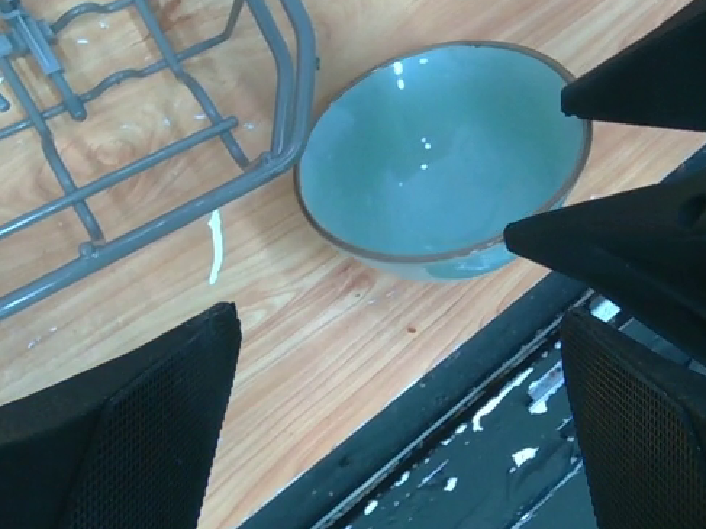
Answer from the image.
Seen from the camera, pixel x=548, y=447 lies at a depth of 33.5 centimeters.
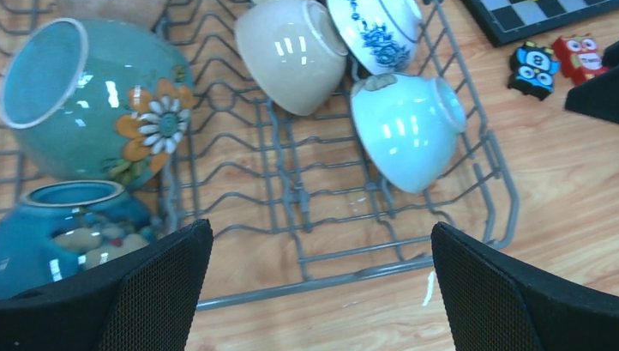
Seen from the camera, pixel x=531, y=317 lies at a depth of 7.6 centimeters.
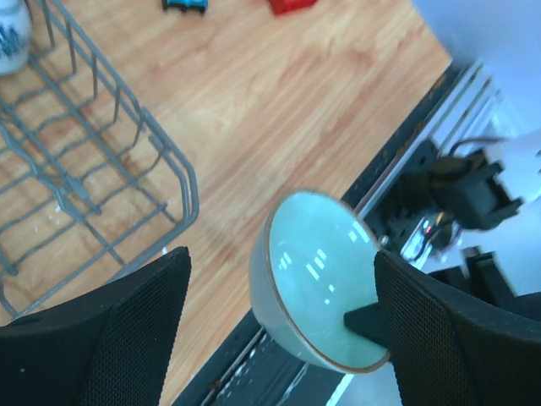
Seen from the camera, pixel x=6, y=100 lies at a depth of 33.6 centimeters.
